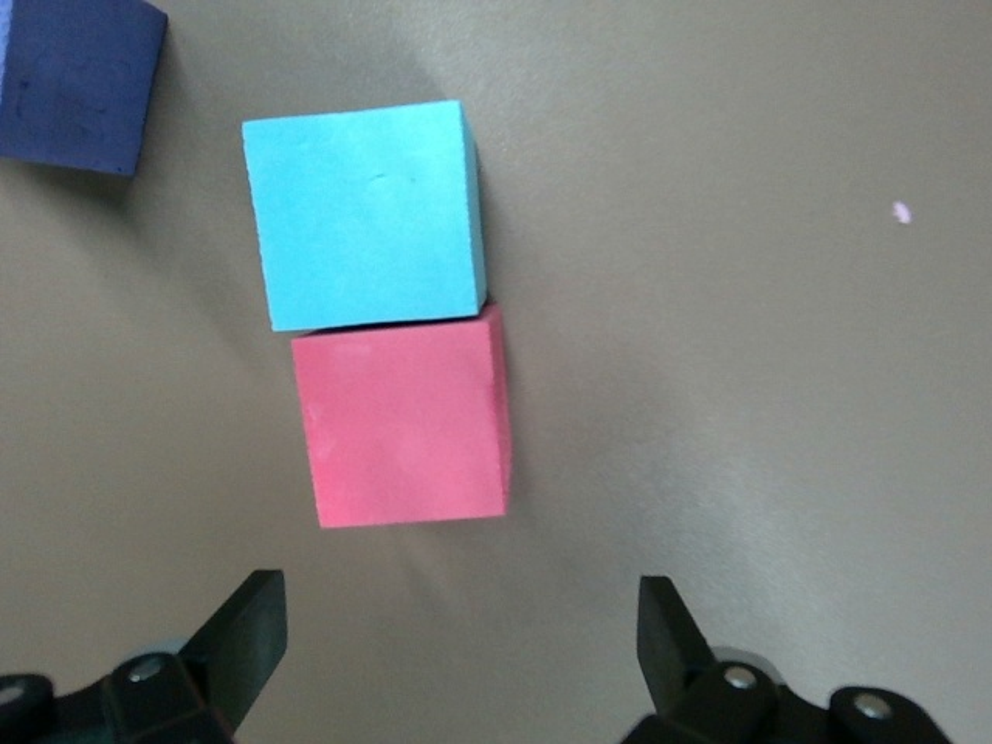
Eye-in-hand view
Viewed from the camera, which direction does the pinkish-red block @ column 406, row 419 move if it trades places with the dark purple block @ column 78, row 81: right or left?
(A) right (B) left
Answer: (B)
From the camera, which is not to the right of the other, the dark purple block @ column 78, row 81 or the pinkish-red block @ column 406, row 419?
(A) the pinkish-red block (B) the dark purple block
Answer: (B)
